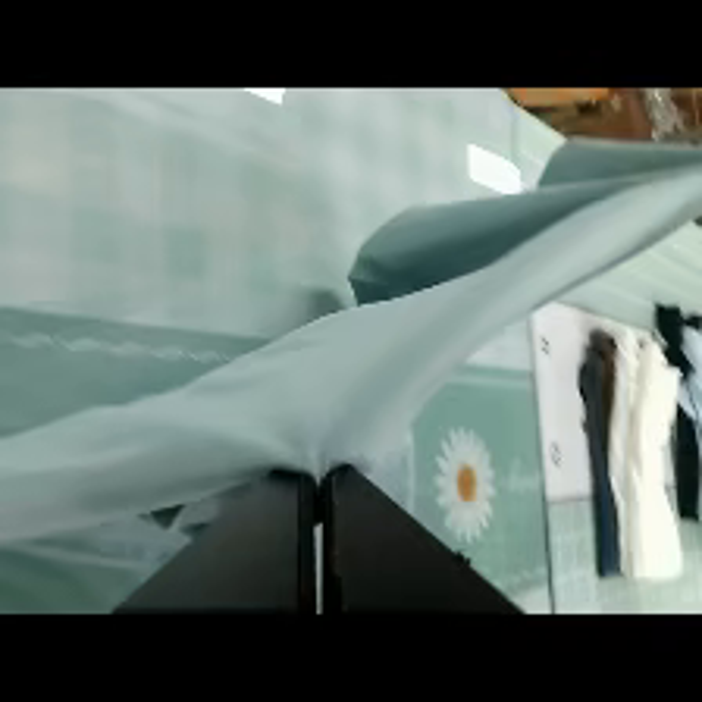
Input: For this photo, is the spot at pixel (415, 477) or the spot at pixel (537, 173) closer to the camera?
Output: spot at pixel (415, 477)
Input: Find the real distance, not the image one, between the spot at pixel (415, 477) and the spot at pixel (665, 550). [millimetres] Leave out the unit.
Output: 611
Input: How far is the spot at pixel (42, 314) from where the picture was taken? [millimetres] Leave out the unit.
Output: 480
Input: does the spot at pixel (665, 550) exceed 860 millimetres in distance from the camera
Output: yes
